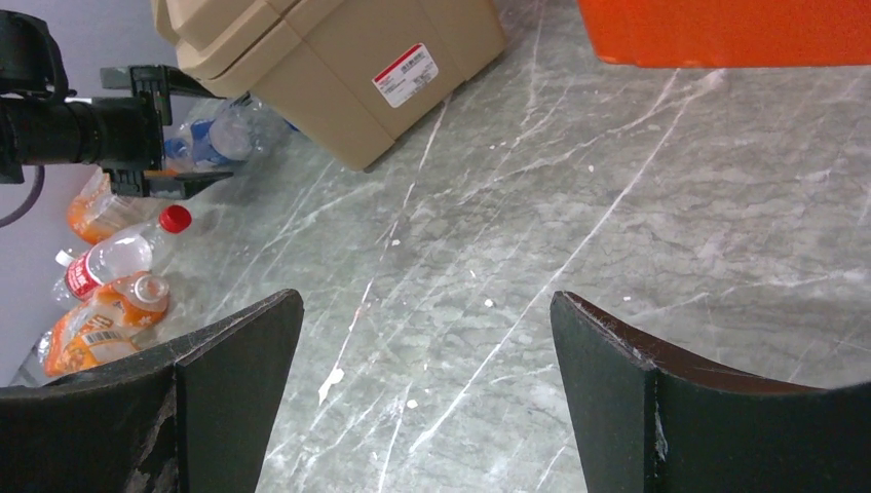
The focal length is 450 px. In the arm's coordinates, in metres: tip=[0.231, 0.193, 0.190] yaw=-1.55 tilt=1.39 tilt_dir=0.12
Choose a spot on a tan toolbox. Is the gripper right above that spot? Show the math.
Tan toolbox: at (352, 64)
Spot straight below the gripper: (565, 390)
Offset right in the picture ≈ -0.112 m
Offset up in the picture ≈ 0.247 m
Picture right, in the arm's axes = (cos(yaw), sin(yaw)) = (cos(-1.55), sin(-1.55)) = (0.021, -1.000)
Picture up, in the arm's axes = (-sin(yaw), cos(yaw)) = (1.000, 0.021)
Move = offset right × picture right + offset up × picture up = -0.112 × (0.021, -1.000) + 0.247 × (1.000, 0.021) = (0.245, 0.117) m
Target = tip + move = (0.231, 0.193) + (0.245, 0.117) = (0.476, 0.310) m
Length of the move = √(0.245² + 0.117²) = 0.272 m
Lined up (within 0.02 m)? 0.272 ≥ 0.02, so no
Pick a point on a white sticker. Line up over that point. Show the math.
White sticker: at (412, 71)
Spot straight below the gripper: (565, 390)
Offset right in the picture ≈ -0.084 m
Offset up in the picture ≈ 0.271 m
Picture right, in the arm's axes = (cos(yaw), sin(yaw)) = (cos(-1.55), sin(-1.55)) = (0.021, -1.000)
Picture up, in the arm's axes = (-sin(yaw), cos(yaw)) = (1.000, 0.021)
Move = offset right × picture right + offset up × picture up = -0.084 × (0.021, -1.000) + 0.271 × (1.000, 0.021) = (0.269, 0.090) m
Target = tip + move = (0.231, 0.193) + (0.269, 0.090) = (0.500, 0.283) m
Length of the move = √(0.269² + 0.090²) = 0.284 m
Lined up before moving (within 0.02 m)? 0.284 ≥ 0.02, so no
